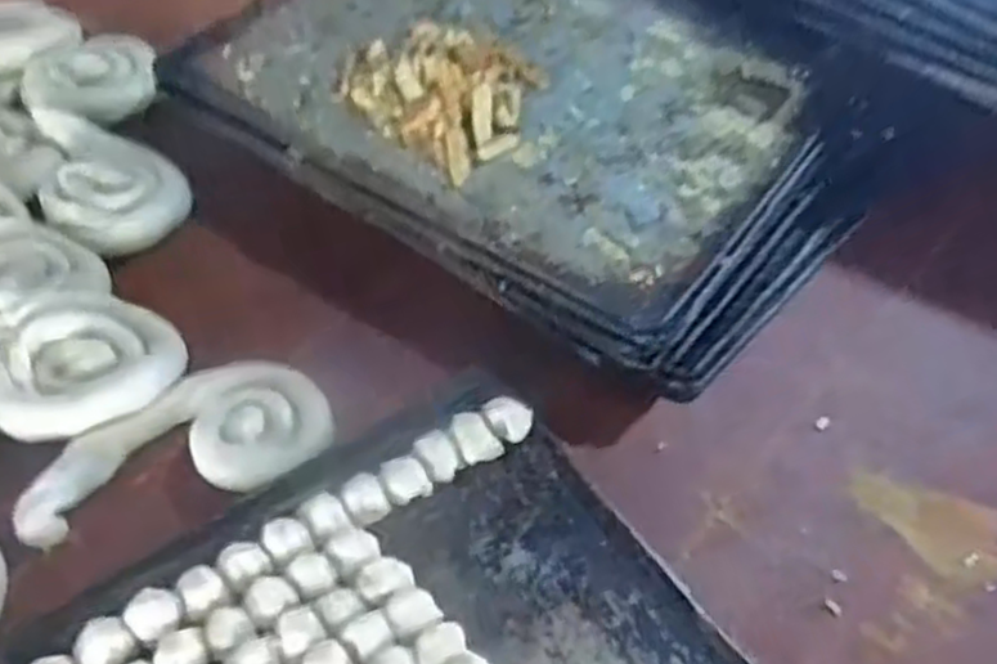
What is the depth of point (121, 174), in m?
0.71
